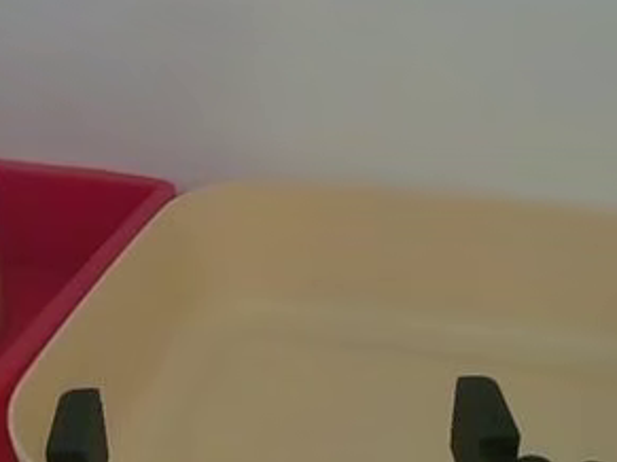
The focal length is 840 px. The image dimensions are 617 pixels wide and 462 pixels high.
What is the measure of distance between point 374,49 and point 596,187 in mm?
132

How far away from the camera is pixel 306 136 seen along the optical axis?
0.455 meters

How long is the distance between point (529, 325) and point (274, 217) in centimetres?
14.6

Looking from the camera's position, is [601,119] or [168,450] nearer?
[168,450]

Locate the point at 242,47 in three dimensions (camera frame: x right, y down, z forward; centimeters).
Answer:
(-3.5, -9.7, 44.1)

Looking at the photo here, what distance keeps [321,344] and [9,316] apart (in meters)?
0.172

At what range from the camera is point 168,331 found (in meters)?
0.422

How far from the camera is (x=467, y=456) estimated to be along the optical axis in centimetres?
16.5

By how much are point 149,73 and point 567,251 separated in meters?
0.241

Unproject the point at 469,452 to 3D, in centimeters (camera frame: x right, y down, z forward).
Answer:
(3.1, 4.3, 16.4)

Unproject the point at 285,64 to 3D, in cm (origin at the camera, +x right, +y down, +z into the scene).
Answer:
(-1.3, -8.8, 44.1)

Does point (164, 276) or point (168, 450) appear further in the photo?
point (164, 276)

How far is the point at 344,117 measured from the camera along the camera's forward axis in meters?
0.447

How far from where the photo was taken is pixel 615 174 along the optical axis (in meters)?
0.431

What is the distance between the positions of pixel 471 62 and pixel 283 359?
0.178 m

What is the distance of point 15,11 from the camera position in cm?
45.6

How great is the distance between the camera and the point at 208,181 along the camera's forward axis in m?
0.477

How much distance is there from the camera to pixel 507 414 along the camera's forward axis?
164 mm

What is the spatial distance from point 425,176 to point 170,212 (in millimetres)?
135

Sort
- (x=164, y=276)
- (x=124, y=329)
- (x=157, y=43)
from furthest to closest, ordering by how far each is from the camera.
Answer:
(x=157, y=43) > (x=164, y=276) > (x=124, y=329)

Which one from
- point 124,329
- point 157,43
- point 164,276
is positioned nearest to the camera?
point 124,329

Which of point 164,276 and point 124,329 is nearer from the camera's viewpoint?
point 124,329

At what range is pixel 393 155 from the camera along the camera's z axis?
17.66 inches
